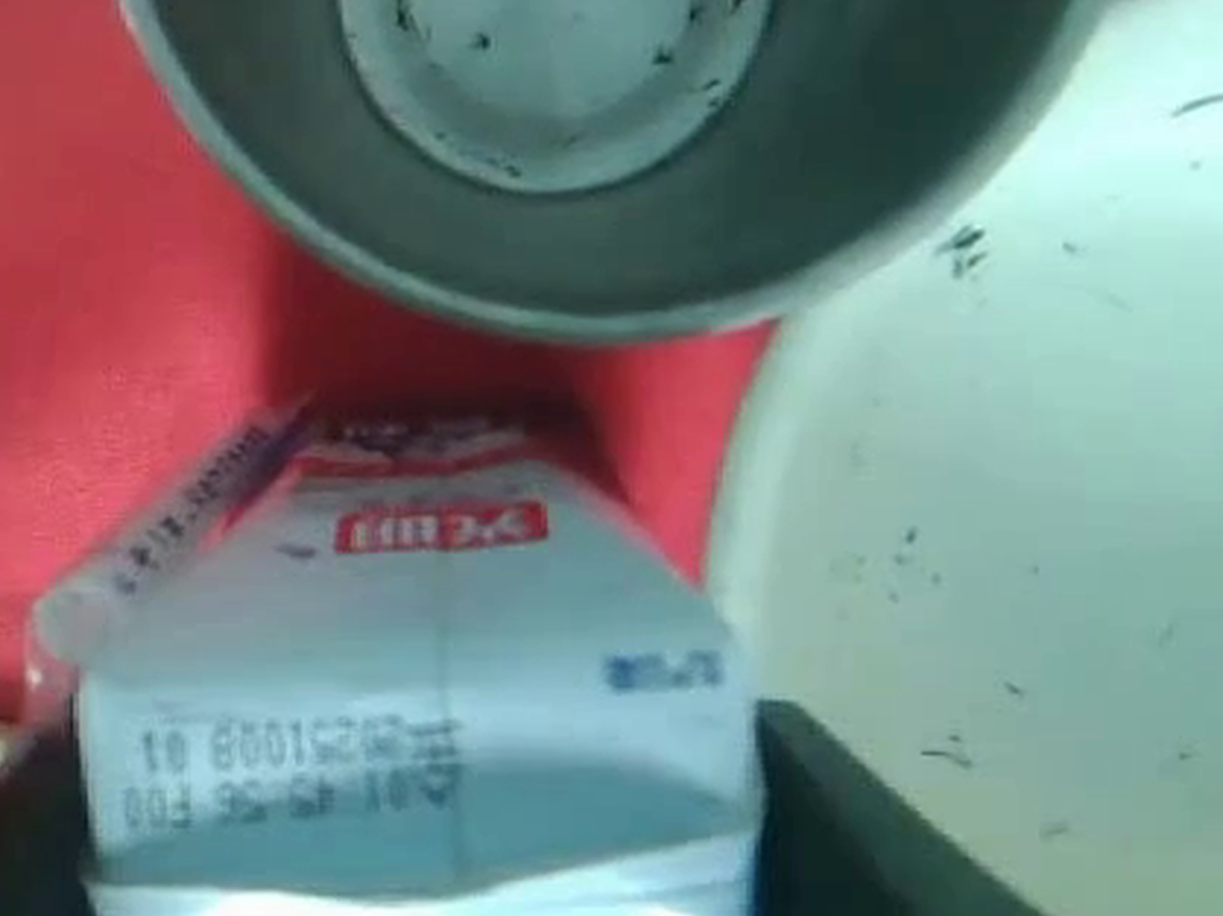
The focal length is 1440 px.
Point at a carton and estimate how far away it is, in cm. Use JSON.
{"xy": [416, 668], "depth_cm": 9.2}
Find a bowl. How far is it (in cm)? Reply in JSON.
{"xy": [1075, 551], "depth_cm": 18.7}
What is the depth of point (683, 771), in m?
0.092
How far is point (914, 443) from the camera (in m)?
0.184
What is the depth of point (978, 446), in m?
0.185
